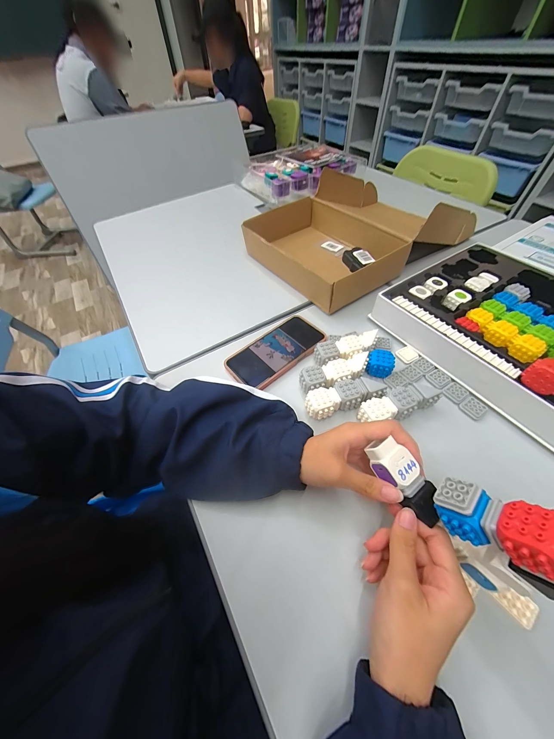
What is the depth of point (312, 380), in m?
0.352
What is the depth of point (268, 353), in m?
0.420
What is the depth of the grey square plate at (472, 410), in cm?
35.0
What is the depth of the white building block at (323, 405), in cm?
34.9
